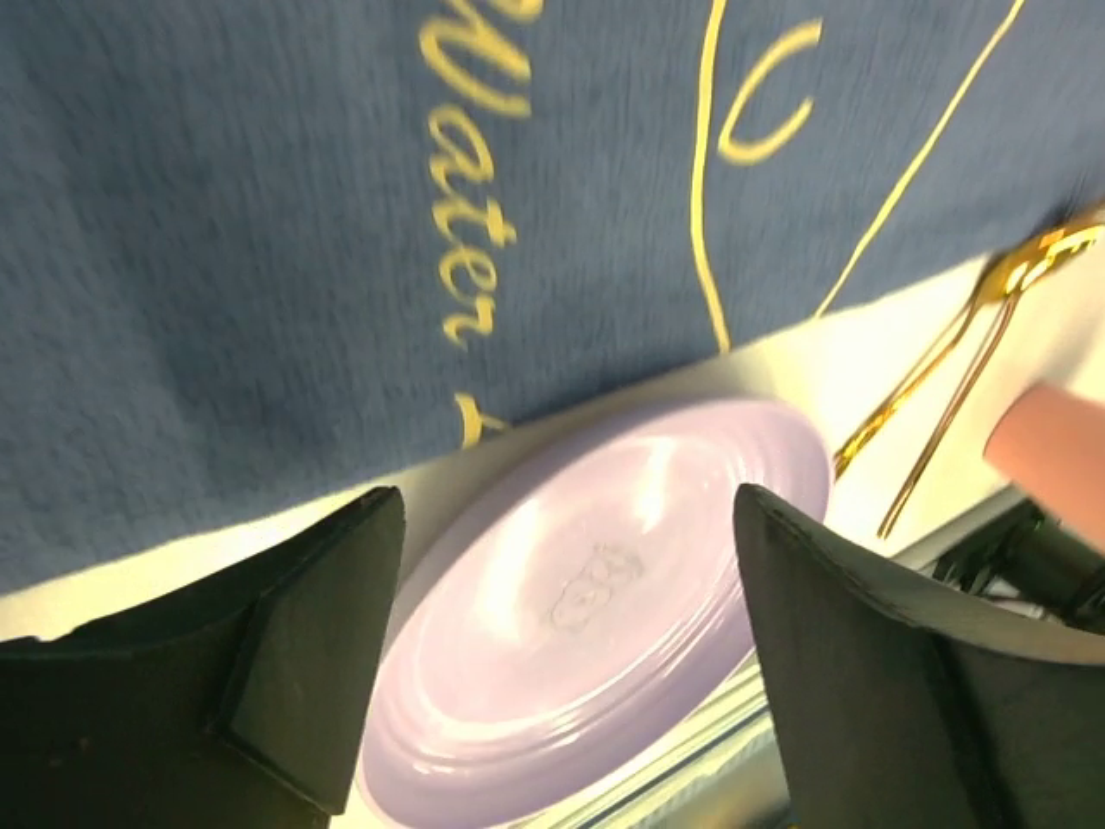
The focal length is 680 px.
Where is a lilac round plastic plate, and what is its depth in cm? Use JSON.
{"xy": [584, 620], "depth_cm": 27.0}
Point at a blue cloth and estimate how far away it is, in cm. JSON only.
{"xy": [313, 232], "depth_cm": 13.0}
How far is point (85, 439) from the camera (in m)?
0.128
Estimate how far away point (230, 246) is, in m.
0.123
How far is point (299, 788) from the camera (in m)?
0.093
